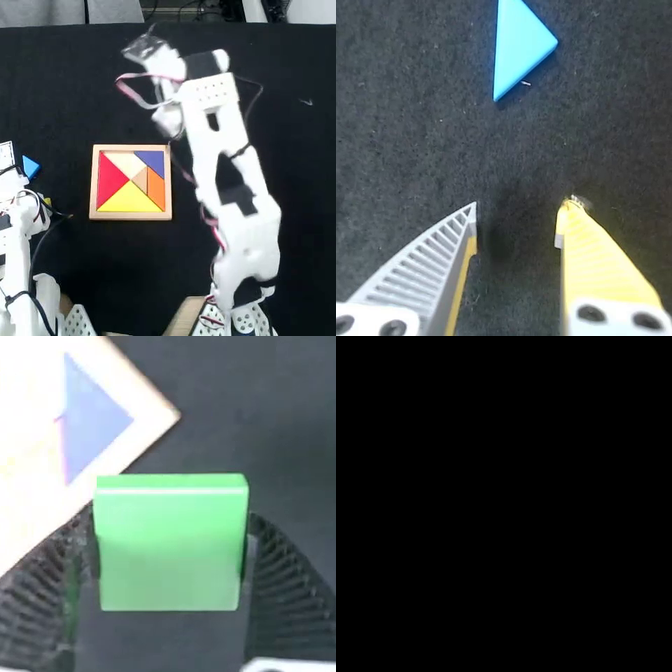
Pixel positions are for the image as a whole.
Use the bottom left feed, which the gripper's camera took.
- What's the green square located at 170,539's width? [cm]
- 3.9 cm
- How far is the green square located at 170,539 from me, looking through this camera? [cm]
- 12.4 cm
